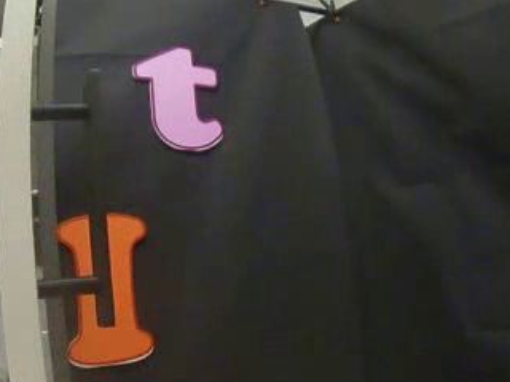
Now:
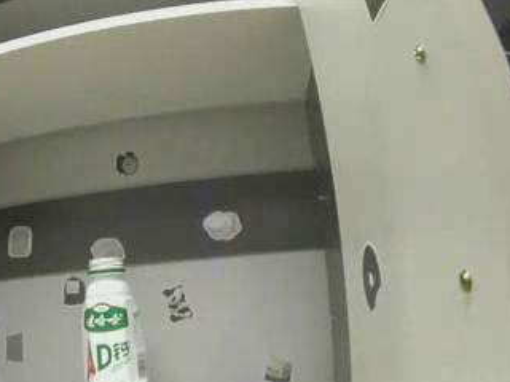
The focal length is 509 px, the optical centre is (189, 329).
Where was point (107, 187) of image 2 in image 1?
out of view
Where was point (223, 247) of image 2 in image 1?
out of view
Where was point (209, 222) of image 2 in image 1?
out of view
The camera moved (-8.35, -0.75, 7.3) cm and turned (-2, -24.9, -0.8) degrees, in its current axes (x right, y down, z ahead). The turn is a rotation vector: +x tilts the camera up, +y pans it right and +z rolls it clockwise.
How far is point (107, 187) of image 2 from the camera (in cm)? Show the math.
In image 1: out of view, so can't triangulate
Estimated depth ≈ 67.4 cm
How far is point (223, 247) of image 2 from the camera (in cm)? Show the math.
In image 1: out of view, so can't triangulate
Estimated depth ≈ 66.1 cm
